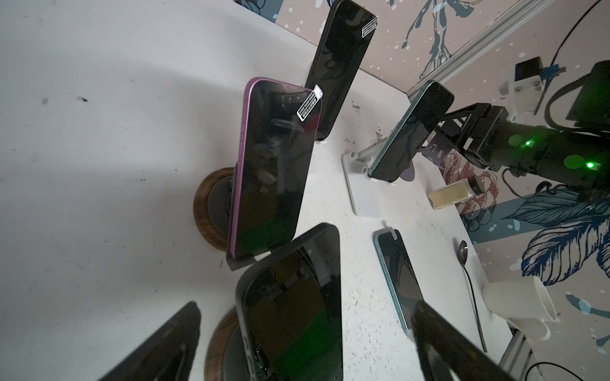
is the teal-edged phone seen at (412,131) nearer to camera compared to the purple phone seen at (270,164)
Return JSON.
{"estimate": false}
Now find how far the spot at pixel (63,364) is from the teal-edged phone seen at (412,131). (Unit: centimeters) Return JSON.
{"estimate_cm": 40.3}
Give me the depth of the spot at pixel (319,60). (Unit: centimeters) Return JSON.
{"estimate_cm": 22.5}
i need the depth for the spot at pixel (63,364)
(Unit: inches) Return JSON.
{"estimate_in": 5.6}
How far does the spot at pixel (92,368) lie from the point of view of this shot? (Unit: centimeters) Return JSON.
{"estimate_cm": 14.9}
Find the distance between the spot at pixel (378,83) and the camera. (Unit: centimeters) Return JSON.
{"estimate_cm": 64.7}
